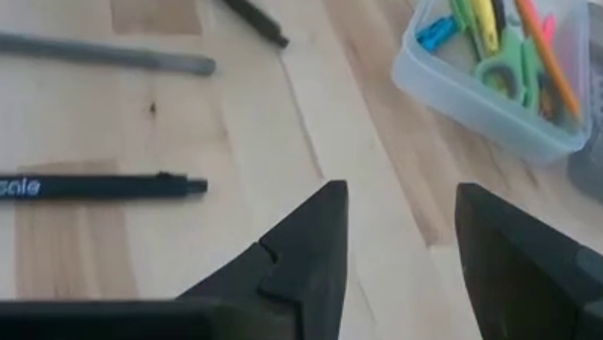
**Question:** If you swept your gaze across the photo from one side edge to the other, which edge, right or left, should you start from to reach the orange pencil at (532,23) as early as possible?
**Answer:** Right.

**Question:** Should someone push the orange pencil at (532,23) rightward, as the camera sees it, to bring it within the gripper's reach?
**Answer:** No.

